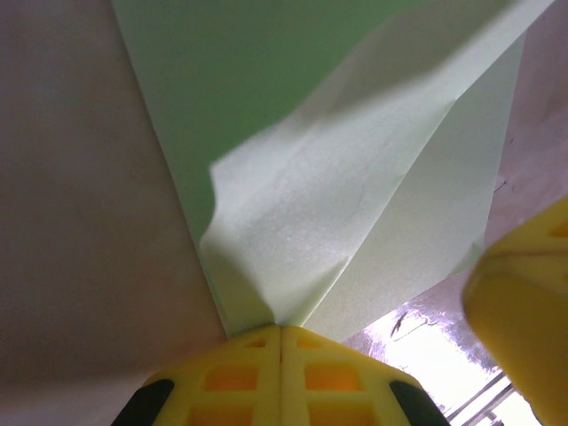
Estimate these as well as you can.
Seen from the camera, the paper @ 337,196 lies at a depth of 8.0cm.
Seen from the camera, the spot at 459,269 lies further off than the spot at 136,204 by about 6.8cm.
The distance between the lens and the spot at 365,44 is 6.6cm.
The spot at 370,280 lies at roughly 10.1cm from the camera.
